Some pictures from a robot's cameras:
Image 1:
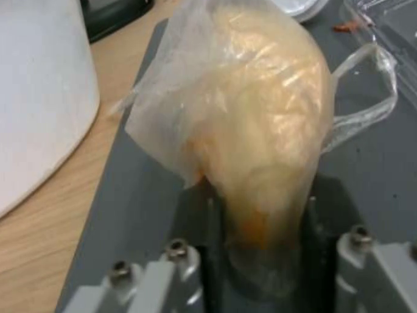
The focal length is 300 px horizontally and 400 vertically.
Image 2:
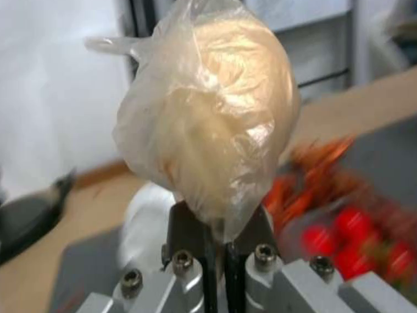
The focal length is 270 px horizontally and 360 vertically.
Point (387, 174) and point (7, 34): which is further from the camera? point (7, 34)
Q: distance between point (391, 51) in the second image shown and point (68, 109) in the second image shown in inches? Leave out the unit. 84.3
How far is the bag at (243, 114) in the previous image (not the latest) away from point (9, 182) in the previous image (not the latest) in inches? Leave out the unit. 6.2
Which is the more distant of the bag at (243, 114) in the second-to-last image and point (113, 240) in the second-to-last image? point (113, 240) in the second-to-last image
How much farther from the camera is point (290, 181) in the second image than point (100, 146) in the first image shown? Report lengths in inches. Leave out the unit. 8.3
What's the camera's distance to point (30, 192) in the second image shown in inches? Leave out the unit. 23.4
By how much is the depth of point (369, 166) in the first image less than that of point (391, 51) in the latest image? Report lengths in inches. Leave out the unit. 71.9
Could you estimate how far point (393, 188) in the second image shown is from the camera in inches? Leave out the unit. 15.3
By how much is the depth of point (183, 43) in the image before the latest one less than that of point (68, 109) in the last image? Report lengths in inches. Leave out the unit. 17.3
